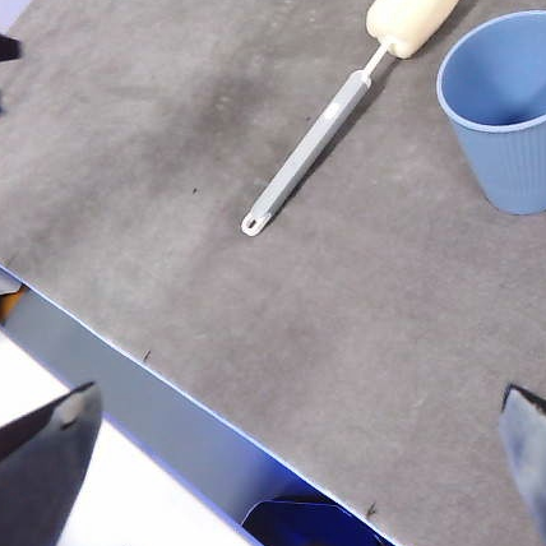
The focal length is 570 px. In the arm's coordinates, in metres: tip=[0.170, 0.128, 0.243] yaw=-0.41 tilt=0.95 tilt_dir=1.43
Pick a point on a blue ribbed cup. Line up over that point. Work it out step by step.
Blue ribbed cup: pixel (514, 81)
Where the gripper would land: (445, 532)
Gap right in the image ≈ 0.081 m
Gap up in the image ≈ 0.241 m
Image right, in the arm's axes = (cos(yaw), sin(yaw)) = (cos(-0.41), sin(-0.41)) = (0.917, -0.399)
Image up, in the arm's axes = (-sin(yaw), cos(yaw)) = (0.399, 0.917)
Move = gap right × image right + gap up × image up = 0.081 × (0.917, -0.399) + 0.241 × (0.399, 0.917) = (0.170, 0.189) m
Target = tip + move = (0.170, 0.128) + (0.170, 0.189) = (0.340, 0.317) m
Distance to move = √(0.170² + 0.189²) = 0.254 m
Lined up before moving (within 0.02 m)? 0.254 ≥ 0.02, so no
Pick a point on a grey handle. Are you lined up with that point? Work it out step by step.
Grey handle: pixel (359, 83)
Where the gripper would land: (445, 532)
Gap right in the image ≈ -0.026 m
Gap up in the image ≈ 0.335 m
Image right, in the arm's axes = (cos(yaw), sin(yaw)) = (cos(-0.41), sin(-0.41)) = (0.917, -0.399)
Image up, in the arm's axes = (-sin(yaw), cos(yaw)) = (0.399, 0.917)
Move = gap right × image right + gap up × image up = -0.026 × (0.917, -0.399) + 0.335 × (0.399, 0.917) = (0.110, 0.318) m
Target = tip + move = (0.170, 0.128) + (0.110, 0.318) = (0.280, 0.446) m
Distance to move = √(0.110² + 0.318²) = 0.336 m
Lined up (within 0.02 m)? 0.336 ≥ 0.02, so no
